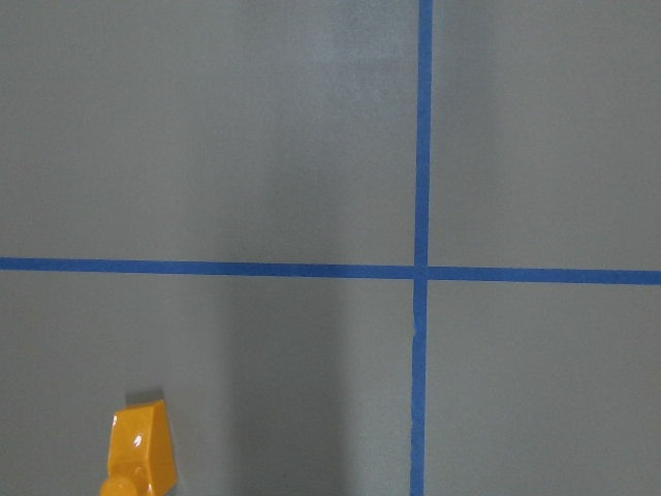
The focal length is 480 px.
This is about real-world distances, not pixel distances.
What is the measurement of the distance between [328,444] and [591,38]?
351 millimetres

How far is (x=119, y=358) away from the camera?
37.1 centimetres

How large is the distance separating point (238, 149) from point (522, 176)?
21.1 centimetres

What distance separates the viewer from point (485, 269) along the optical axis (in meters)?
0.345

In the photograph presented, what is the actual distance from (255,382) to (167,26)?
11.21 inches

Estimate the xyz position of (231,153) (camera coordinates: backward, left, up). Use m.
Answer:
(-0.366, 0.077, 0.071)

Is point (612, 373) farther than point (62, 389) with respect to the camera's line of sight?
No

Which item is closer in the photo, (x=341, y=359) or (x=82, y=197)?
(x=341, y=359)

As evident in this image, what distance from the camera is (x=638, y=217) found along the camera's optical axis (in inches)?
13.21

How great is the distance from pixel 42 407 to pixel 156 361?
10.1 cm

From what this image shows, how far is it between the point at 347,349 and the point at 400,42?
231mm

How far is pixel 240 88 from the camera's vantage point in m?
0.367

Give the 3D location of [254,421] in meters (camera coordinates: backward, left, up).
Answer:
(-0.359, 0.058, -0.131)

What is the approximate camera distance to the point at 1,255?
15.07 inches

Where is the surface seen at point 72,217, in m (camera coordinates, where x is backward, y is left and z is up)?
(-0.378, 0.205, 0.023)

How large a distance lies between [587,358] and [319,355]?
7.49 inches

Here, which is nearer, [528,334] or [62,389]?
[528,334]

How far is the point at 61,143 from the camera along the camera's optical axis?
1.248 ft

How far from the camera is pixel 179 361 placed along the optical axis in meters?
0.366

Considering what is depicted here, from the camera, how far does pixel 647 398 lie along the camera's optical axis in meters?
0.332

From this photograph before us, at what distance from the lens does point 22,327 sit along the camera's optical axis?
0.379 meters
